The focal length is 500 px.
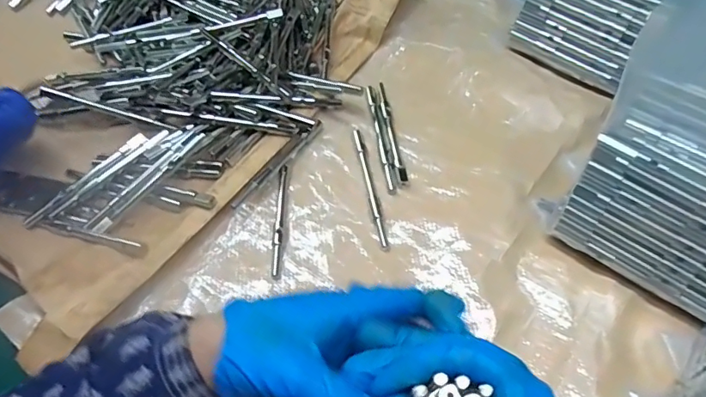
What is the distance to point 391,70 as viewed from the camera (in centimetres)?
47.7

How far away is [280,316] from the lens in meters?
0.280

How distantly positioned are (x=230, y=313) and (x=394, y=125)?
233 mm

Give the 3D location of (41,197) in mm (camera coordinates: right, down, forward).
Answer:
(-256, -1, 413)

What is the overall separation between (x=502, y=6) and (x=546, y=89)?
11.9 centimetres

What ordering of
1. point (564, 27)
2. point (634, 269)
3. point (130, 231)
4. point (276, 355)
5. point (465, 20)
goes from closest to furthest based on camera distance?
point (276, 355) → point (634, 269) → point (130, 231) → point (564, 27) → point (465, 20)

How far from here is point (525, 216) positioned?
390 millimetres

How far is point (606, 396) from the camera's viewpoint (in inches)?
12.51

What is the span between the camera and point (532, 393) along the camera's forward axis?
0.227 meters

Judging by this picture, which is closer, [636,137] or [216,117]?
[636,137]

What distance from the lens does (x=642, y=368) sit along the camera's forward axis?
0.328 metres

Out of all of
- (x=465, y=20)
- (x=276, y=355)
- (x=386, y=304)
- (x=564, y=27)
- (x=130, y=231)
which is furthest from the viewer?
(x=465, y=20)

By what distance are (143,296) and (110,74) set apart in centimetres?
22.5

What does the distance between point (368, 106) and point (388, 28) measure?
100mm

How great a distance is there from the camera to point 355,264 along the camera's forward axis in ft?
1.234

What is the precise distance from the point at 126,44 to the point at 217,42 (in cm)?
9.4

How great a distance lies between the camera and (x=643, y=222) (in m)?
0.328

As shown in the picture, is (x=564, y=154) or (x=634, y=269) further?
(x=564, y=154)

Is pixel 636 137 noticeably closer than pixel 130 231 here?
Yes

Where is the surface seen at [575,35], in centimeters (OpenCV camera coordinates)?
(19.6, -14.4, 44.5)

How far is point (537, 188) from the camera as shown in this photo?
40.2cm

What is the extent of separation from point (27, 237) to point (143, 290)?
109 millimetres

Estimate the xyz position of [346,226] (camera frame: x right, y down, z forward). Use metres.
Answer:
(-0.005, 0.022, 0.397)
